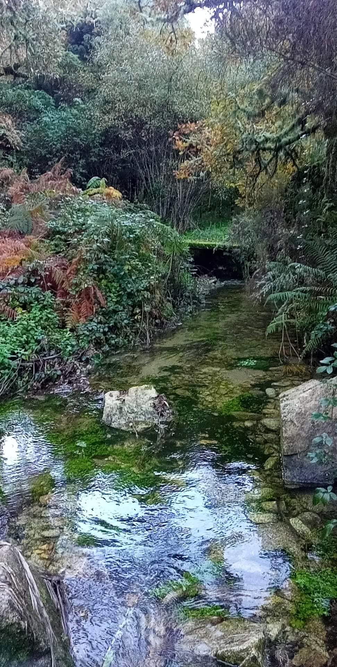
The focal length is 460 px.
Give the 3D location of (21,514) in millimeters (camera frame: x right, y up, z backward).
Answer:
(-1004, -1232, -3168)

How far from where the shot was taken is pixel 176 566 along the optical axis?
2656mm

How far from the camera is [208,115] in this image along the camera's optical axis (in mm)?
11516

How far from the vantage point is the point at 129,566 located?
266 centimetres

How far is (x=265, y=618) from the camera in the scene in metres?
2.26

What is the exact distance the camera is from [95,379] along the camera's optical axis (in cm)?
558

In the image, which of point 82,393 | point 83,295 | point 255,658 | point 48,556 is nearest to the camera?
point 255,658

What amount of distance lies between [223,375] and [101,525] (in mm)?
2860

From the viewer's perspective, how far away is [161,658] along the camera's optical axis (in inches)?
82.0

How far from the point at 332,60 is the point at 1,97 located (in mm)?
11313

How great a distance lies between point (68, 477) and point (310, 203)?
524 centimetres

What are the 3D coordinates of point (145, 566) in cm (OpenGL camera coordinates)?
(-13, -133, -266)

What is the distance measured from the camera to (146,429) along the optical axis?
427 centimetres

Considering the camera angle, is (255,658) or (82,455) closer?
(255,658)

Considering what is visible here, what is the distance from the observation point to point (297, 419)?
3.31m

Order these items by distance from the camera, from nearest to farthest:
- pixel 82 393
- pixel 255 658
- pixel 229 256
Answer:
1. pixel 255 658
2. pixel 82 393
3. pixel 229 256

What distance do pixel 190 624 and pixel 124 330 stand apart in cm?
483

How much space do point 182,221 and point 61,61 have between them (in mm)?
5811

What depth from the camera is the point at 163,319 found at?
7.64 meters

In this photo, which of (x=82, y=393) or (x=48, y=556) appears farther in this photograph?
(x=82, y=393)

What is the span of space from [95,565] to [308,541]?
1.26 metres

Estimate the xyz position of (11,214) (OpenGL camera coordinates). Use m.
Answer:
(-2.60, 1.97, -7.69)

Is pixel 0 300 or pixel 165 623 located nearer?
pixel 165 623
